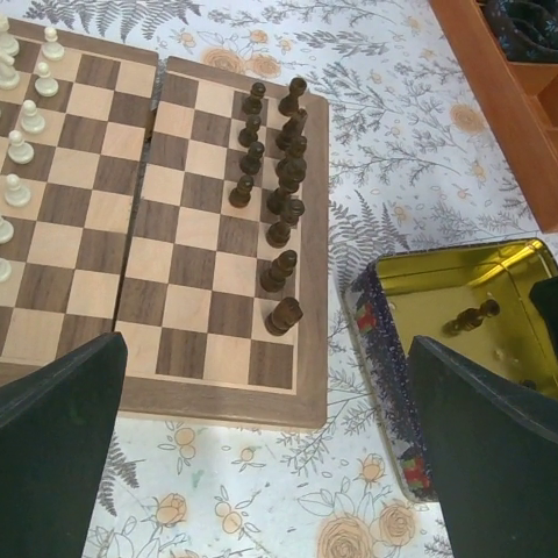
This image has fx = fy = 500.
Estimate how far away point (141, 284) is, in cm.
32.9
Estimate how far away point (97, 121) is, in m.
0.368
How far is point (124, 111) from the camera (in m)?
0.379
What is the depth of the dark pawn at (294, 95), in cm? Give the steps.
True size ≈ 3.3 cm
Opposite edges: (285, 114), (303, 77)
Size in the image = sqrt((303 - 285)^2 + (114 - 77)^2) = 41 px
Distance = focal length * true size / size in the image = 500 * 3.3 / 41 = 40.2 cm
